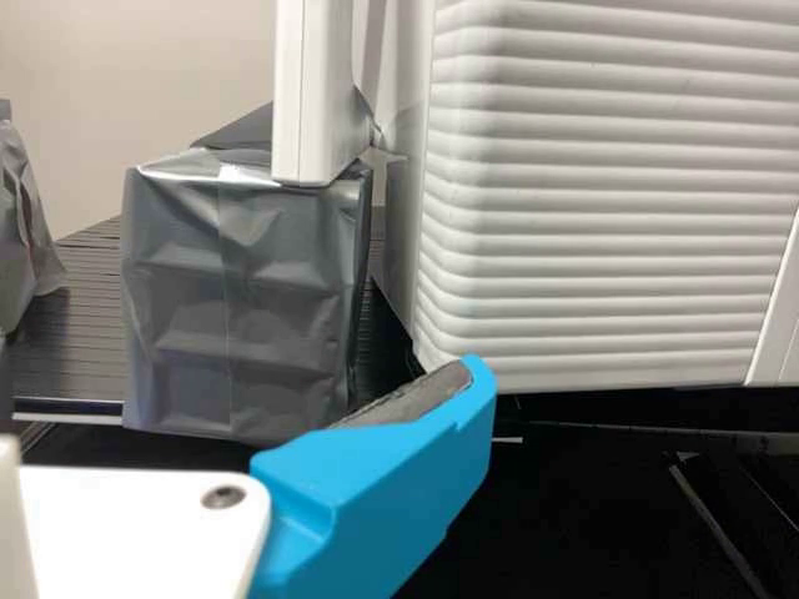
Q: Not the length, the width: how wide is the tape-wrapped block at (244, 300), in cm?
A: 9.0 cm.
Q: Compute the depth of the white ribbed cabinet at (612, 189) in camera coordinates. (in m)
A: 0.180 m.
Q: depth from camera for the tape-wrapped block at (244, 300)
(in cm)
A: 20.8 cm.
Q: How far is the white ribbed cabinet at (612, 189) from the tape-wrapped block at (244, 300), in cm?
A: 13.7 cm.
